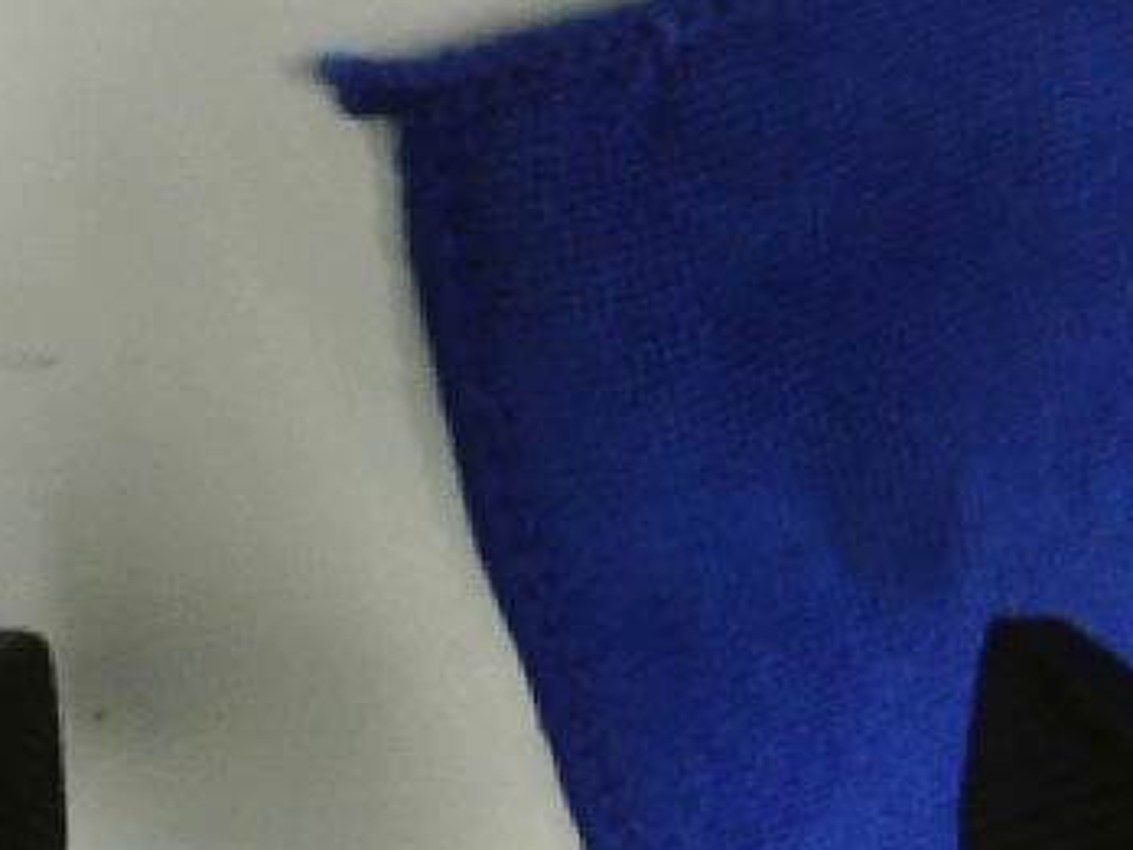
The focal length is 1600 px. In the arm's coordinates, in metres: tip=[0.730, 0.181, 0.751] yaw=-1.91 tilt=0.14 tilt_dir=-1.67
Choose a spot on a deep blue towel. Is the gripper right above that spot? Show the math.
Deep blue towel: pixel (1063, 242)
Going straight down, the gripper lands at: (477, 617)
Error right in the picture ≈ 0.049 m
Error up in the picture ≈ 0.033 m
Picture right, in the arm's axes = (cos(yaw), sin(yaw)) = (cos(-1.91), sin(-1.91)) = (-0.333, -0.943)
Picture up, in the arm's axes = (-sin(yaw), cos(yaw)) = (0.943, -0.333)
Move = error right * picture right + error up * picture up = 0.049 * (-0.333, -0.943) + 0.033 * (0.943, -0.333) = (0.015, -0.057) m
Target = tip + move = (0.730, 0.181) + (0.015, -0.057) = (0.745, 0.124) m
Distance to move = sqrt(0.015^2 + (-0.057)^2) = 0.059 m
Lined up (within 0.02 m)? 0.059 >= 0.02, so no
